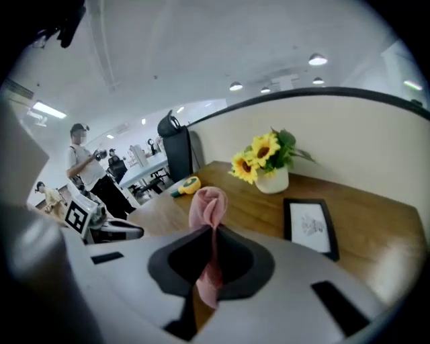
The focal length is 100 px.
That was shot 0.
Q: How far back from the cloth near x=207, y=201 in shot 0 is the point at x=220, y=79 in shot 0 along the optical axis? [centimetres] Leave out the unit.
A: 345.5
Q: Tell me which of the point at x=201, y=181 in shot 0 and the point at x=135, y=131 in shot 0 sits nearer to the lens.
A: point at x=201, y=181 in shot 0
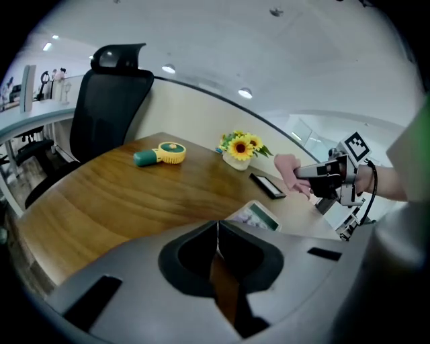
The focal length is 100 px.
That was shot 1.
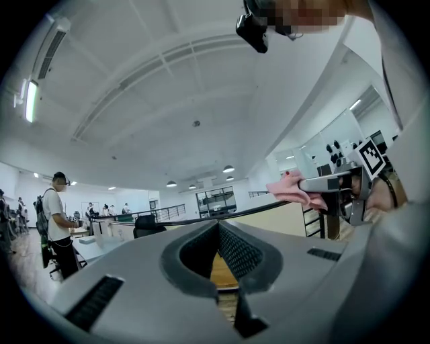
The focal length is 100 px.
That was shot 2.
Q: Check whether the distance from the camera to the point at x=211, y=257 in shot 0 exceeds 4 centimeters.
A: yes
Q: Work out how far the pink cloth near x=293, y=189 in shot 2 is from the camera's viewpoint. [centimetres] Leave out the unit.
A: 16.5
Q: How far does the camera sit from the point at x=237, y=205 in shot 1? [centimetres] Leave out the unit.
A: 24.7
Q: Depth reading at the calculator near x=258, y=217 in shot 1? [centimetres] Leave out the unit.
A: 20.3
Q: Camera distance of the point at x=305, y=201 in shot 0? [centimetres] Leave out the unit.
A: 21.1
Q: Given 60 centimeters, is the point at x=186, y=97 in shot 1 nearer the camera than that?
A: yes
